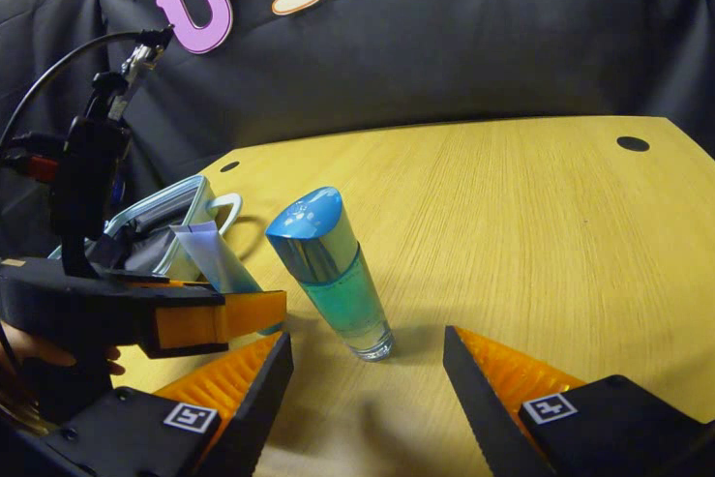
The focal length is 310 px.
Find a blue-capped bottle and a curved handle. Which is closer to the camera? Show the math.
Blue-capped bottle: at (311, 257), depth ≈ 13.3 cm
Curved handle: at (229, 199), depth ≈ 44.0 cm
Compare the depths: 13.3 < 44.0
Closer to the camera: blue-capped bottle
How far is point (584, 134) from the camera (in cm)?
41.2
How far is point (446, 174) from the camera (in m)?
0.433
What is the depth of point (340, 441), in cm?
15.6
